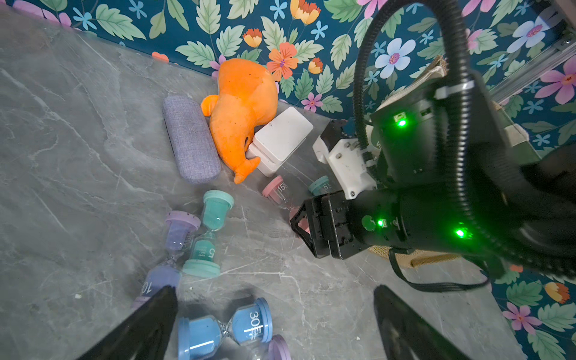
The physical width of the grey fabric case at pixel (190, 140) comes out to 6 cm.
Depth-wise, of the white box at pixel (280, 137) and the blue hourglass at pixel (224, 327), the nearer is the blue hourglass.
